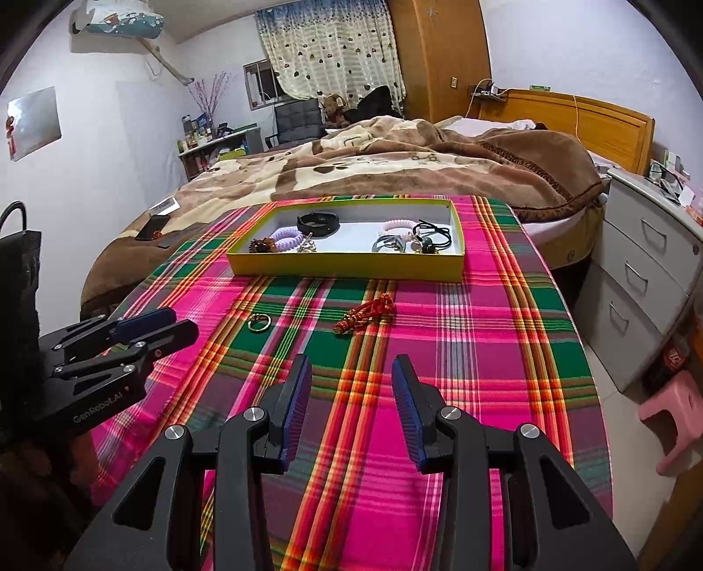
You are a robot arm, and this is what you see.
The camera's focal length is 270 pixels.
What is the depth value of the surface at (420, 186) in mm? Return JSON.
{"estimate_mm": 683}

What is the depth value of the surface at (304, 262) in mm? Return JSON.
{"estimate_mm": 293}

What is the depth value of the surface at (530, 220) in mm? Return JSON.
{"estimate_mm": 569}

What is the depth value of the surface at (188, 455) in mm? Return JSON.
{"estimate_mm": 58}

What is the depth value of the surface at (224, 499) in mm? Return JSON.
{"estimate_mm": 44}

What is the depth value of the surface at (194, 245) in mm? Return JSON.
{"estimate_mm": 441}

